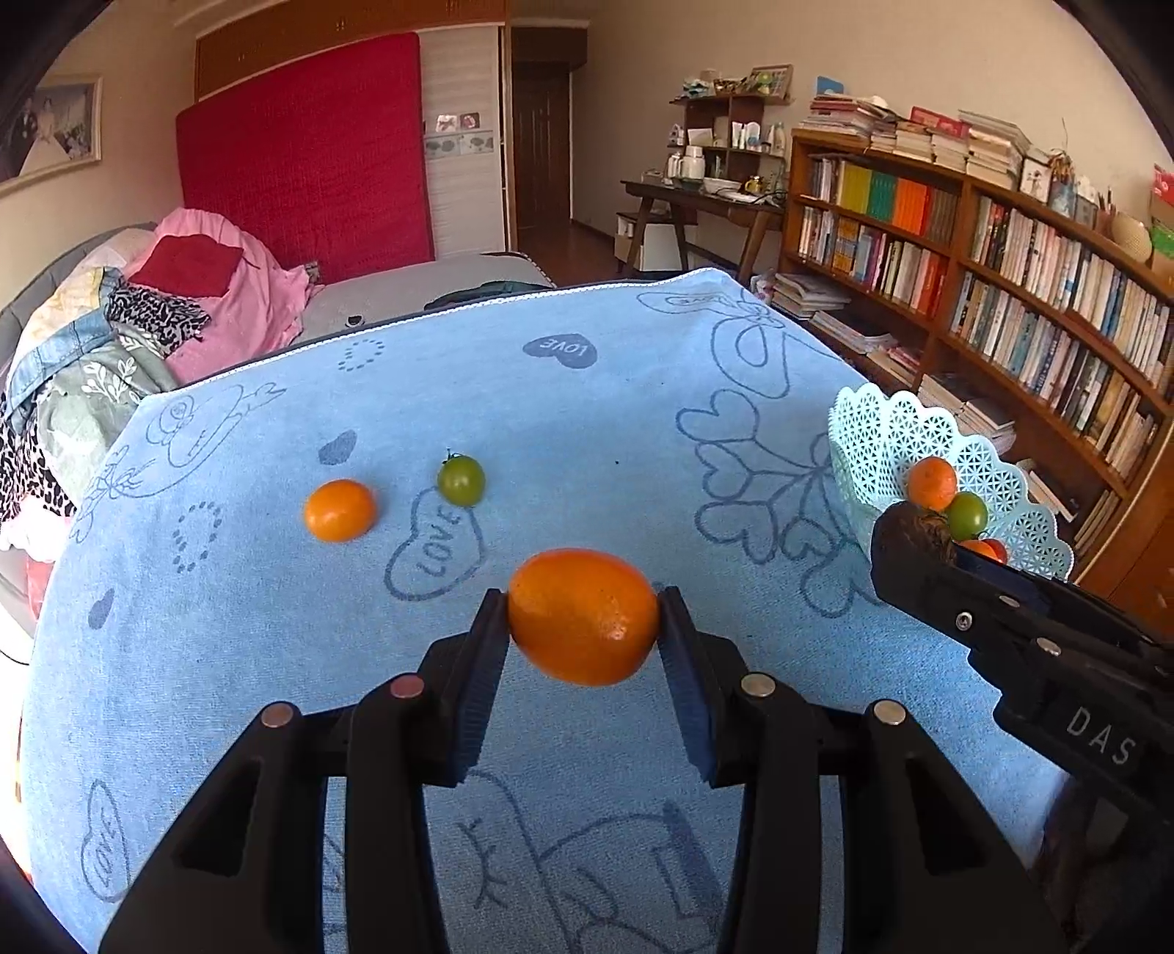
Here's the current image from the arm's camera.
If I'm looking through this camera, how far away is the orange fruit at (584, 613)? 10.6 cm
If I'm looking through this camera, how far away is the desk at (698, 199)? 171.2 cm
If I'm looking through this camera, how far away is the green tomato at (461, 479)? 25.4 cm
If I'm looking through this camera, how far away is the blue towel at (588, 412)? 33.7 cm
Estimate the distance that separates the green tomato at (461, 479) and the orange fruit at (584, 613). 16.7 cm
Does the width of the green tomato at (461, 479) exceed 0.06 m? No
